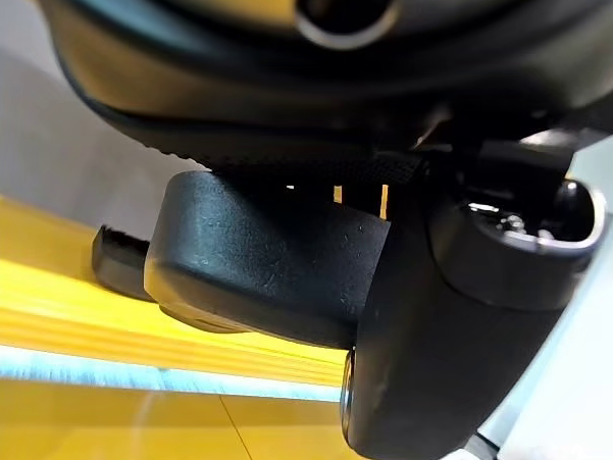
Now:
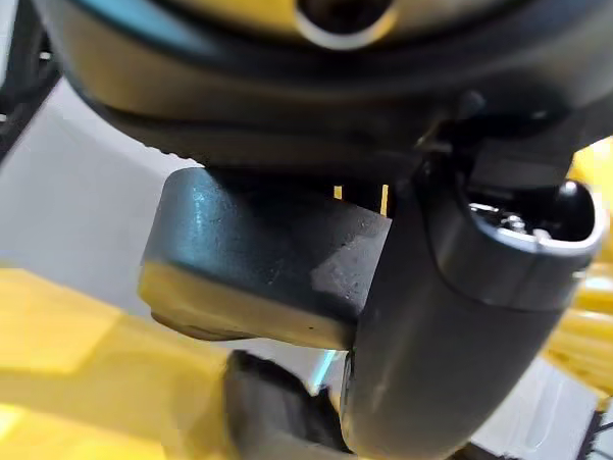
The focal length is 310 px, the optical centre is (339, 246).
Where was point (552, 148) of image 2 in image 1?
on the gripper
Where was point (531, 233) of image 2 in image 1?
on the gripper
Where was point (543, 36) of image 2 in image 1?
on the gripper
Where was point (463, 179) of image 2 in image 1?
on the gripper
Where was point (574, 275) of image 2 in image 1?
on the gripper
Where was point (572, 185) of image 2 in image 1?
on the gripper
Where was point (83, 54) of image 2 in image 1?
on the gripper
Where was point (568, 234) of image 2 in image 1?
on the gripper
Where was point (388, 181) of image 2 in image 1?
on the gripper
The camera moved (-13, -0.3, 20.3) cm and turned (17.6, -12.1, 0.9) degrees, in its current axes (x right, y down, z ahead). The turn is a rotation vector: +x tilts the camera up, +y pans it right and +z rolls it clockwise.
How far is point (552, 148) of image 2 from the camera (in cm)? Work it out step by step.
Match in image 1: it moves with the camera, so can't triangulate
Depth by eye ~ 5.3 cm
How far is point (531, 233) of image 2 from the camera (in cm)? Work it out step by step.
Match in image 1: it moves with the camera, so can't triangulate
Depth by eye ~ 5.6 cm
